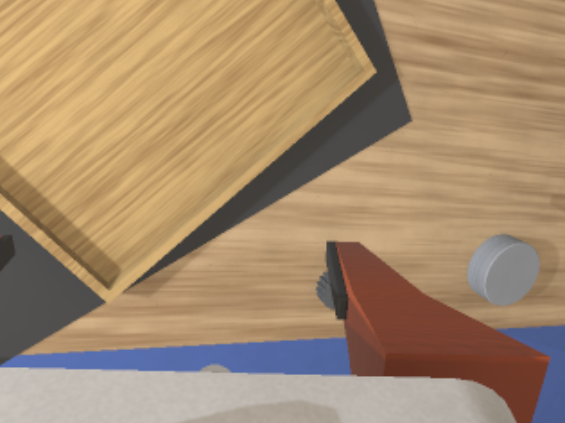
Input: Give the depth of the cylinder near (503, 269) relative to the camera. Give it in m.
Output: It's roughly 0.422 m from the lens.
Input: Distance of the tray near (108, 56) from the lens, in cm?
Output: It's roughly 27.6 cm from the lens.
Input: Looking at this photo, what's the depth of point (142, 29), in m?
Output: About 0.278 m from the camera.
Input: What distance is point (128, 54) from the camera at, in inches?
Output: Close to 11.0 in.
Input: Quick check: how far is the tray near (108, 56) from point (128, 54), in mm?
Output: 10 mm
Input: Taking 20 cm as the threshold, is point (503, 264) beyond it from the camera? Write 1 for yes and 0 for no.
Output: 1
